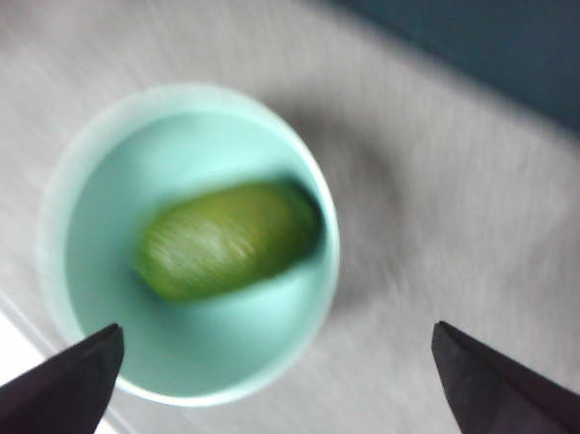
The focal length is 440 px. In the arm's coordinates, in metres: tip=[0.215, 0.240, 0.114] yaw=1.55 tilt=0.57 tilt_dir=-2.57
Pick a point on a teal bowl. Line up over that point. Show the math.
Teal bowl: at (173, 143)
Spot straight below the gripper: (341, 312)
Gap right in the image ≈ -0.064 m
Gap up in the image ≈ 0.073 m
Image right, in the arm's axes = (cos(yaw), sin(yaw)) = (cos(1.55), sin(1.55)) = (0.021, 1.000)
Image up, in the arm's axes = (-sin(yaw), cos(yaw)) = (-1.000, 0.021)
Move = gap right * image right + gap up * image up = -0.064 * (0.021, 1.000) + 0.073 * (-1.000, 0.021) = (-0.074, -0.062) m
Target = tip + move = (0.215, 0.240) + (-0.074, -0.062) = (0.141, 0.178) m
Distance to move = sqrt((-0.074)^2 + (-0.062)^2) = 0.097 m
Lined up to begin with (within 0.02 m)? 0.097 >= 0.02, so no
